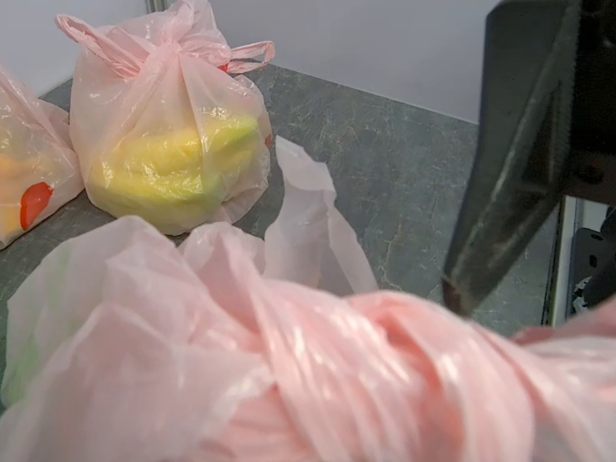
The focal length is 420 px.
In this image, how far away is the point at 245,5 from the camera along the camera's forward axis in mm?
723

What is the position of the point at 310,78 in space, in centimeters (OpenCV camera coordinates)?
(0.1, -23.2, 68.3)

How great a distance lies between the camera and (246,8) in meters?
0.72

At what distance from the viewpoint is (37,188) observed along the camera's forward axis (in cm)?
40.1

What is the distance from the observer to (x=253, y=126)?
43.0 centimetres

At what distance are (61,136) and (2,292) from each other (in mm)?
172

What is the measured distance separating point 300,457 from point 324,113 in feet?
1.91

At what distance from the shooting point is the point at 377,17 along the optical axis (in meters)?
0.65

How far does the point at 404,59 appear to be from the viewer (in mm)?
676

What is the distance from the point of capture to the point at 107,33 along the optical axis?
14.00 inches

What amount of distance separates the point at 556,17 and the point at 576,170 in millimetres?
42

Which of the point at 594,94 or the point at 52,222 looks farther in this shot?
the point at 52,222

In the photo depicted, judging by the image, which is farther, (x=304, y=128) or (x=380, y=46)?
(x=380, y=46)

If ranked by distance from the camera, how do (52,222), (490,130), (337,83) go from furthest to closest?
(337,83) > (52,222) > (490,130)

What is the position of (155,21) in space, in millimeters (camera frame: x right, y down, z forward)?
(-158, -204, 405)

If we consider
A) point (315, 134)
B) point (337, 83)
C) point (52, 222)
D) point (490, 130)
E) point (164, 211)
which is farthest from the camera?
point (337, 83)

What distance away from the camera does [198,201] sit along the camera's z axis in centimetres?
41.1

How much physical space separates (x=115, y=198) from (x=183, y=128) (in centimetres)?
9.4

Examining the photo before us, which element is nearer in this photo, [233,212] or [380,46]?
[233,212]

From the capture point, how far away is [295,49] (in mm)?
735

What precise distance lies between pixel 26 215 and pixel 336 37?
53.2 cm

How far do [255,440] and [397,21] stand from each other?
0.67 meters

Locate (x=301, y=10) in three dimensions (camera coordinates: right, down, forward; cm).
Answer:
(-1.4, -34.3, 68.8)
